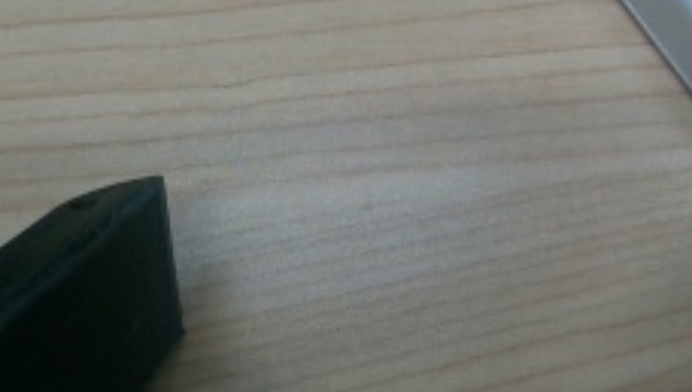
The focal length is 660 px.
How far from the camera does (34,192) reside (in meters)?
0.12

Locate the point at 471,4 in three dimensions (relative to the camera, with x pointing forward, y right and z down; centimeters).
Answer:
(12.2, 2.4, -3.6)

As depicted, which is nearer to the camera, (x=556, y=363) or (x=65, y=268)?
(x=65, y=268)

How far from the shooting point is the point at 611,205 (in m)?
0.10

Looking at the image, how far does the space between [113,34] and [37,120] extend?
20 millimetres

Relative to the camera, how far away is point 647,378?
92mm

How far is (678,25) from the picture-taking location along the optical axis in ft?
0.36

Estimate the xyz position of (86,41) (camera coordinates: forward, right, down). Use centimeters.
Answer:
(12.7, -4.7, -2.8)

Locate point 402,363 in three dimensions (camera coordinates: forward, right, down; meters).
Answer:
(0.097, 0.009, 0.025)

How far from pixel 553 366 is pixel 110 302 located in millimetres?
60

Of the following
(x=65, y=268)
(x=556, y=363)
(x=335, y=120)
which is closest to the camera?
(x=65, y=268)

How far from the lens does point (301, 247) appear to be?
10.6cm

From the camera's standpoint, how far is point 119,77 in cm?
12.3

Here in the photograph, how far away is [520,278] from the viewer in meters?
0.10

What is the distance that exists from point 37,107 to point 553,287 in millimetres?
93

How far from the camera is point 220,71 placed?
12.1 centimetres

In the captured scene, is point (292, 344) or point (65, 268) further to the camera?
point (292, 344)

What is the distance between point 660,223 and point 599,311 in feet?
0.06

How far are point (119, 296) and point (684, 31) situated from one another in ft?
0.32

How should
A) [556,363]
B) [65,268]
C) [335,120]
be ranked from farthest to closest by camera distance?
[335,120], [556,363], [65,268]

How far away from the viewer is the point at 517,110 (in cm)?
11.2
